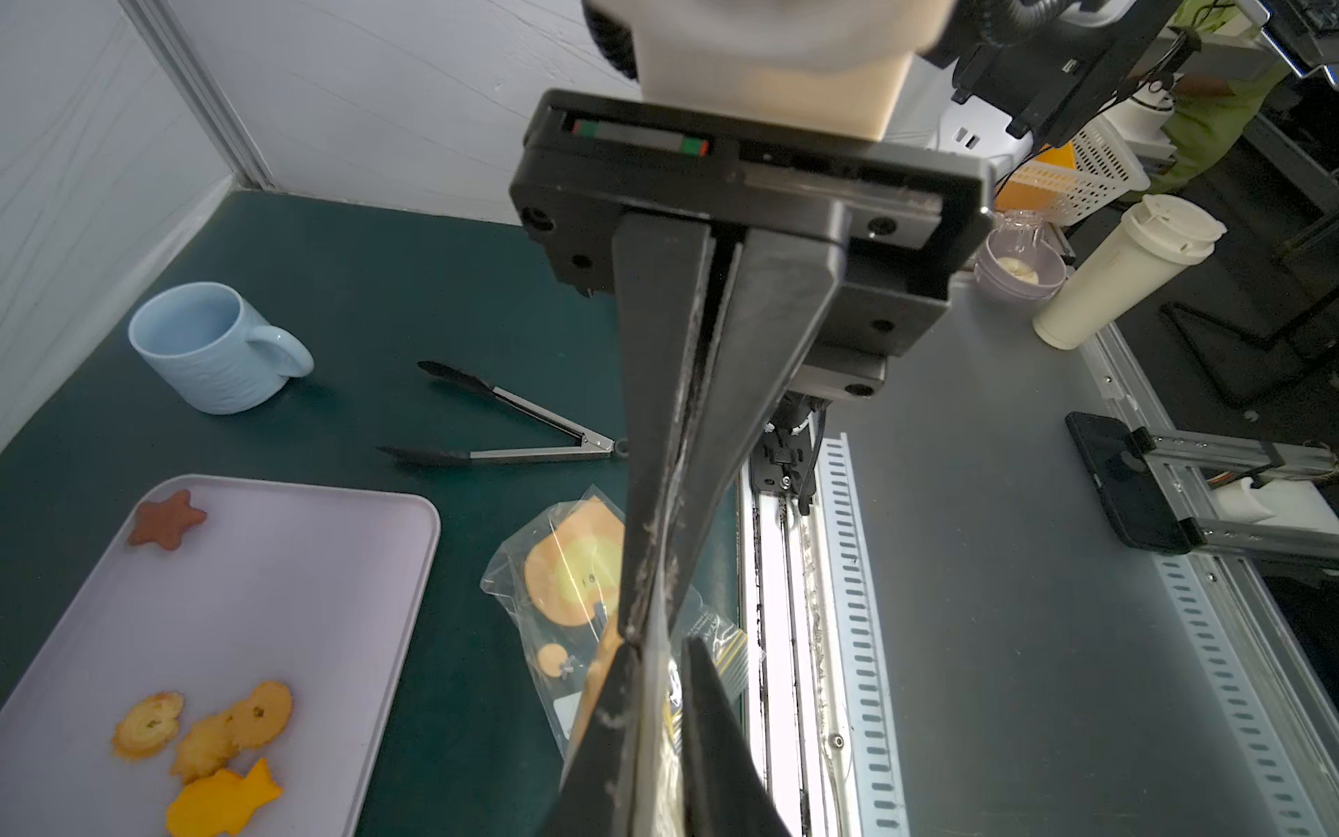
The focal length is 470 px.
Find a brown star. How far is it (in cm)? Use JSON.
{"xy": [164, 518], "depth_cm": 41.3}
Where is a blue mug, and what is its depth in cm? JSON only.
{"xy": [197, 309], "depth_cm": 46.2}
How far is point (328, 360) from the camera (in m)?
0.527
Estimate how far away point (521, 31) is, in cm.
53.1
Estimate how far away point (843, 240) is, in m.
0.097
